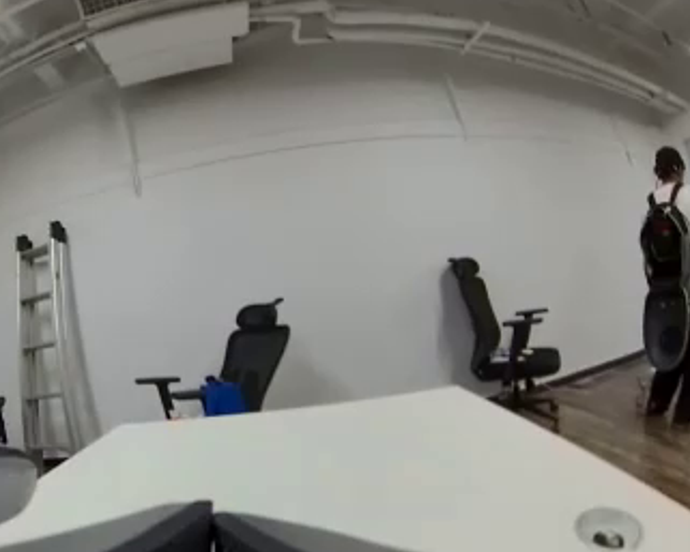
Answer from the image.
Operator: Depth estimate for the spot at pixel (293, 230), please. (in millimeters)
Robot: Close to 2330 millimeters.
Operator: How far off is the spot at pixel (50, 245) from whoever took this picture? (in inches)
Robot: Close to 63.6 inches.
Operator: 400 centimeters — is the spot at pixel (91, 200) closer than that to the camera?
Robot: yes
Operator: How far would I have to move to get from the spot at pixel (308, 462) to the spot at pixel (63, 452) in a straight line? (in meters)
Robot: I'd say 2.322 meters.
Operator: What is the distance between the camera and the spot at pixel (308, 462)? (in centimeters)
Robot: It's roughly 42.4 centimeters from the lens.
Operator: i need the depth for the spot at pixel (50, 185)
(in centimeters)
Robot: It's 182.3 centimeters away.
